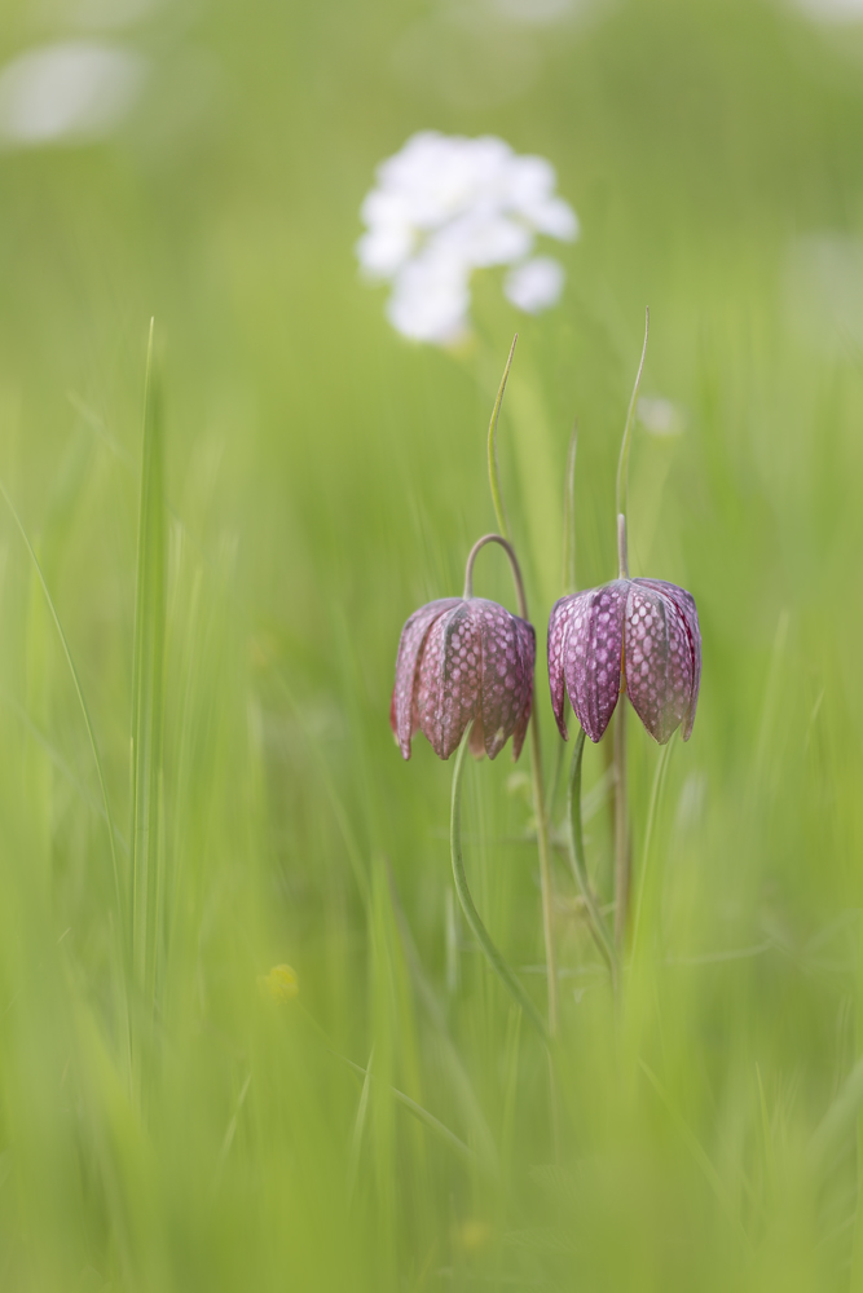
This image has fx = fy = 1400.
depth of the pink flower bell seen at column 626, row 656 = 0.318 meters.
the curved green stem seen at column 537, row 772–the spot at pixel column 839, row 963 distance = 0.126 meters.
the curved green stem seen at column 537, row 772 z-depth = 0.339 meters.
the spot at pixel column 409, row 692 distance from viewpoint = 0.342 meters.
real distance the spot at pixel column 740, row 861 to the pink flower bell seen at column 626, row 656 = 0.092 meters.
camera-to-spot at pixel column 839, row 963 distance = 0.401 meters.
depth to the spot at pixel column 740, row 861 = 0.379 meters.
